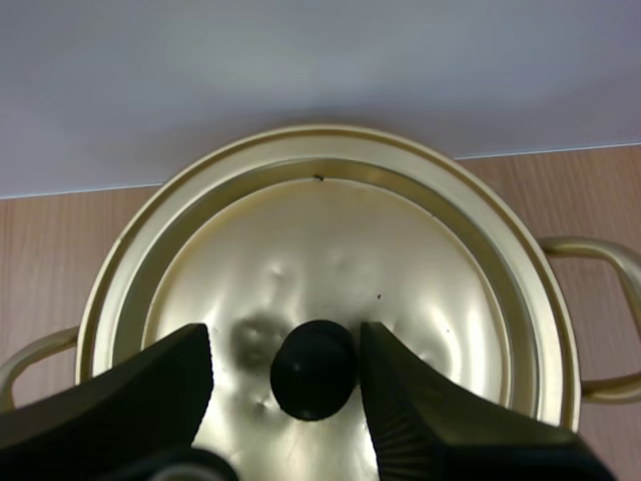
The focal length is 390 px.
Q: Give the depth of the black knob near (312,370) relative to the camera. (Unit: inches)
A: Approximately 4.4in.
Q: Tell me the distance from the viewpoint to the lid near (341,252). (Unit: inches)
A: Approximately 5.5in.
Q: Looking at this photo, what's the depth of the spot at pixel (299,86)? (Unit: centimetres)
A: Approximately 13.3cm.
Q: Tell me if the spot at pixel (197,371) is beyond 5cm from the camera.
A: Yes.
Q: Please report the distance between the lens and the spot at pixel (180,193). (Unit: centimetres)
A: Approximately 14.5cm.
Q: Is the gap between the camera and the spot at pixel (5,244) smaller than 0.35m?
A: Yes.
